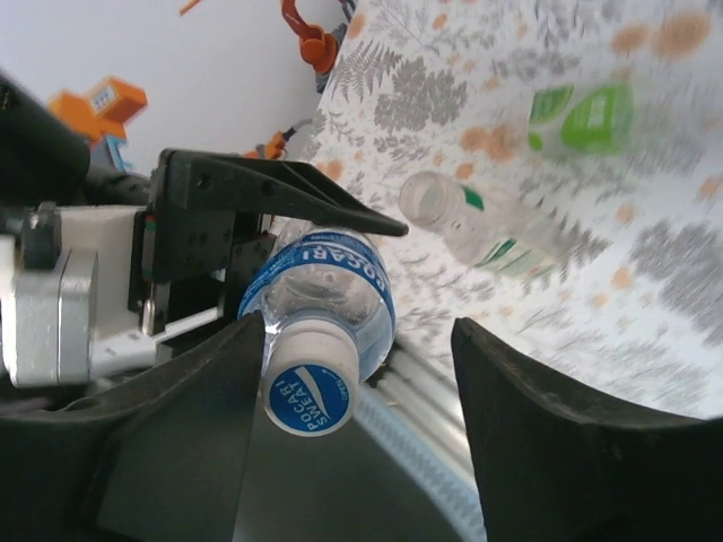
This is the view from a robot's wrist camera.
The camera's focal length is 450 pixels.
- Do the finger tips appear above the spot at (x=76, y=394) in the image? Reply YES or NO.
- YES
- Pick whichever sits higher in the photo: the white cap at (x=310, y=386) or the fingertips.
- the fingertips
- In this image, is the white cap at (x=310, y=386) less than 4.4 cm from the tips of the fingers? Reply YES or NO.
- YES
